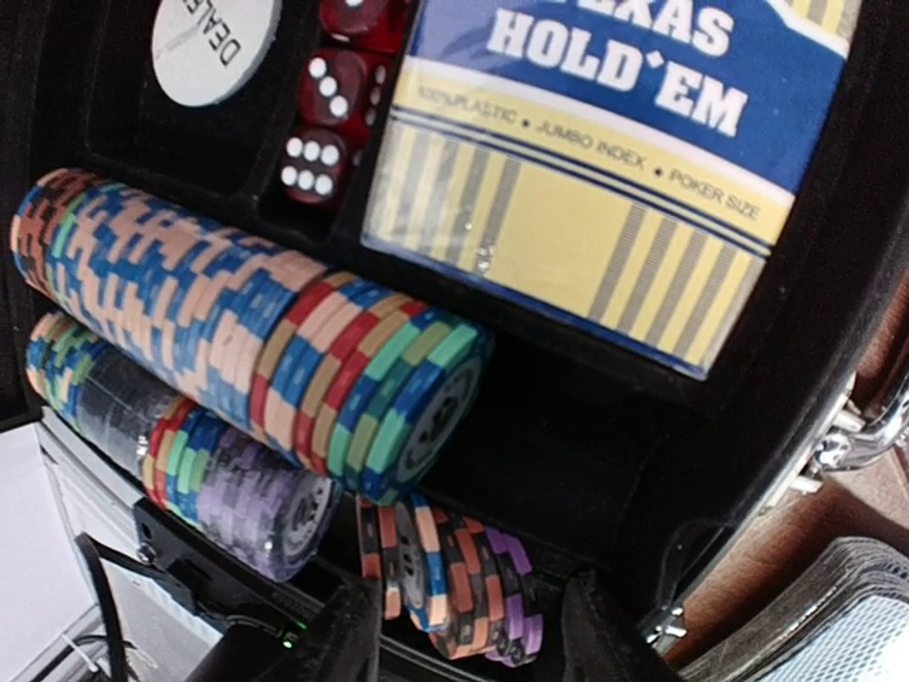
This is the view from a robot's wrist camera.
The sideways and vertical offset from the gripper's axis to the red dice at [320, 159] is 30 mm to the left and 85 mm up.
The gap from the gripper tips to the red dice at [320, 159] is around 95 mm.
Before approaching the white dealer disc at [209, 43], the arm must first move 68 mm to the left and 120 mm up.
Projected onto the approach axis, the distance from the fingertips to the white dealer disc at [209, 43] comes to 53 mm.
